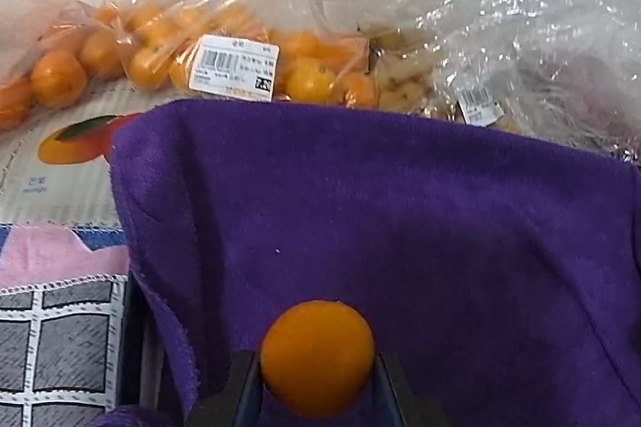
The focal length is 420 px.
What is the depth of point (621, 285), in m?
0.22
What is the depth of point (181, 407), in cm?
13.5
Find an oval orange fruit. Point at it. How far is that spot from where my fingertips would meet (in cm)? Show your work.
Where the fingertips would meet: at (315, 367), depth ≈ 13.1 cm
Oval orange fruit: at (317, 355), depth ≈ 10.9 cm
Forward = object depth − fingertip depth = 10.9 − 13.1 = -2.2 cm
Right of the fingertips ≈ 0.1 cm
Down from the fingertips ≈ -0.9 cm
Total distance = √(forward² + right² + down²) = √((-2.2)² + 0.1² + (-0.9)²) = 2.4 cm
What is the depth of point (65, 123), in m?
0.22
